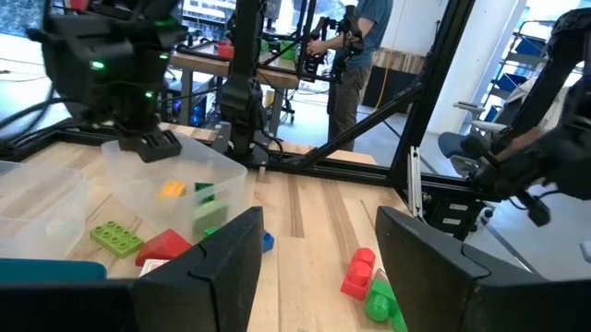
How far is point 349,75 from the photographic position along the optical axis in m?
1.96

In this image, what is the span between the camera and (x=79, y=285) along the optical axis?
35 millimetres

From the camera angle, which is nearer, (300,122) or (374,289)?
(374,289)

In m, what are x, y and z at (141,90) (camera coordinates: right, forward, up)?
(-0.190, 0.363, 0.095)

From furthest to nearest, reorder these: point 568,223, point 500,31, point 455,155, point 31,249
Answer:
point 500,31 > point 568,223 > point 455,155 > point 31,249

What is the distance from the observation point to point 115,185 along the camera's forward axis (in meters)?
0.46

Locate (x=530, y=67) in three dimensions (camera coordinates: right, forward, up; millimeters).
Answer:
(2756, 3494, 1197)

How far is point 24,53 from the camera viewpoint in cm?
391.9

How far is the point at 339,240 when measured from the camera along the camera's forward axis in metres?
0.48

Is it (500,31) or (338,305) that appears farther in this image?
(500,31)

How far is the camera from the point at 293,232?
1.569ft

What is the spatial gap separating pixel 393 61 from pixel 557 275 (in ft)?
10.73

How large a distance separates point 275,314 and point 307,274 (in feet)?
0.26

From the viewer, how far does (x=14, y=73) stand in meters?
3.19

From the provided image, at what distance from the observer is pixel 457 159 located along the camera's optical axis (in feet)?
6.87

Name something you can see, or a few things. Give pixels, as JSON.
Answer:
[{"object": "wooden workbench", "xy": [223, 65]}]

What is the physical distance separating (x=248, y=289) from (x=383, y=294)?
0.32 meters

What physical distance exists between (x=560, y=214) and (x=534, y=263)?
118.4 centimetres
